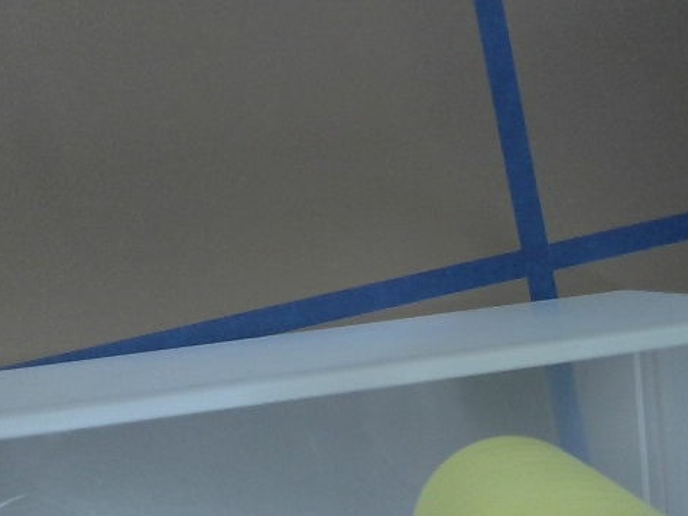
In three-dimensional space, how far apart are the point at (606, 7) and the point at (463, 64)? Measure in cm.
Approx. 5.4 cm
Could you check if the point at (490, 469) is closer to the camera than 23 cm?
Yes
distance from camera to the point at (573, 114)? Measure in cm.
Approx. 23.5 cm
